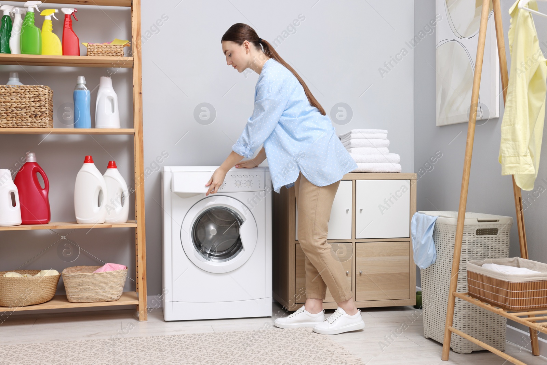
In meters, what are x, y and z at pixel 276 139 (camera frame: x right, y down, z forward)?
(0.01, -0.19, 2.06)

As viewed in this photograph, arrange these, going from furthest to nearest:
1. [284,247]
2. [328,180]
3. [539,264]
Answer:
[284,247] > [328,180] > [539,264]

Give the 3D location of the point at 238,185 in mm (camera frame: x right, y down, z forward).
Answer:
(-168, 13, 2217)

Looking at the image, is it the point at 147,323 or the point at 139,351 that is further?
the point at 147,323

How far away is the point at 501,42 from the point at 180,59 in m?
1.63

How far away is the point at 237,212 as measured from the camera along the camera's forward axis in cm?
224

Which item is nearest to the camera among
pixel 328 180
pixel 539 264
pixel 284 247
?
pixel 539 264

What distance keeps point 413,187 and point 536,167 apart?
863 mm

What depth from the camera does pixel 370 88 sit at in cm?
285

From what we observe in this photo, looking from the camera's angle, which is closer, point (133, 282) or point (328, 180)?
point (328, 180)

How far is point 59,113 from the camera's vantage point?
8.09 feet

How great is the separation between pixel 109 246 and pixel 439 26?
87.4 inches

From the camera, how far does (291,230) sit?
2.34m

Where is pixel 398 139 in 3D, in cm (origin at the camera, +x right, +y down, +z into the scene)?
(78, -27, 290)

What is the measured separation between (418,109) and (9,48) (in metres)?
2.27

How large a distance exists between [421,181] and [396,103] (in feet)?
1.67

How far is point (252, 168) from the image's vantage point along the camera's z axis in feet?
7.43

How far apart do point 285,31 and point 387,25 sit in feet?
2.15

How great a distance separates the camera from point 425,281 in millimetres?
2004

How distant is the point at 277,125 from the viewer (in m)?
2.06

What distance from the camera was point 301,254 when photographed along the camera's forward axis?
7.71 feet

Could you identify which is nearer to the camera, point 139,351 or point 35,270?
point 139,351

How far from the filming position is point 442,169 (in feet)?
8.50
